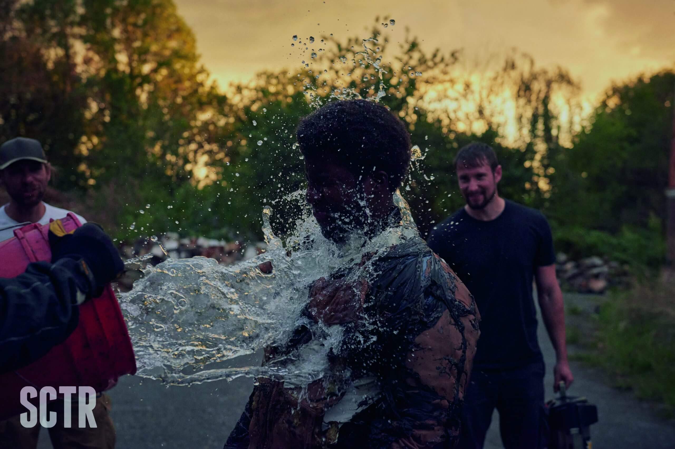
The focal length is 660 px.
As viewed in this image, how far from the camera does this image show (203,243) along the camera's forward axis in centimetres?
952

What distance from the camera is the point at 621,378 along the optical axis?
693 cm

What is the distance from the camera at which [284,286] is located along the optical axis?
193cm

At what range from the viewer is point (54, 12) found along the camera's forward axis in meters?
23.4

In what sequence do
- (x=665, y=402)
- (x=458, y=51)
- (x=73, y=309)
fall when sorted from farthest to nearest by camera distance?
(x=458, y=51) > (x=665, y=402) > (x=73, y=309)

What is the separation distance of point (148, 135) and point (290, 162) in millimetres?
10929

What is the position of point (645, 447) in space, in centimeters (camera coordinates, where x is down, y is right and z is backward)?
(168, 232, -500)

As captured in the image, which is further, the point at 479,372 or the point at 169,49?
the point at 169,49

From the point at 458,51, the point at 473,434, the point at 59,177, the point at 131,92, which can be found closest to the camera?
the point at 473,434

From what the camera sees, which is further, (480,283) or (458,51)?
(458,51)

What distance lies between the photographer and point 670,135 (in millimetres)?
30547

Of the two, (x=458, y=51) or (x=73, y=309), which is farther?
(x=458, y=51)

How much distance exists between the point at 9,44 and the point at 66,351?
17161 millimetres

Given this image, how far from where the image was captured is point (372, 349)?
1575mm

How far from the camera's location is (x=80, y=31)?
24938 millimetres

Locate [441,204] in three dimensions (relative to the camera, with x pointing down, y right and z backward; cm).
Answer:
(-17, 87, -555)

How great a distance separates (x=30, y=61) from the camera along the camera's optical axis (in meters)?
16.5

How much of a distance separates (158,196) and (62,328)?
6.48m

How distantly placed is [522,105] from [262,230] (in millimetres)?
13701

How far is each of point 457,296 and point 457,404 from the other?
262 millimetres

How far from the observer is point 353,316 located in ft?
5.21

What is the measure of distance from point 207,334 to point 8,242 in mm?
633

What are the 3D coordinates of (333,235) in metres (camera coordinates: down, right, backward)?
(0.03, -0.01, -1.81)
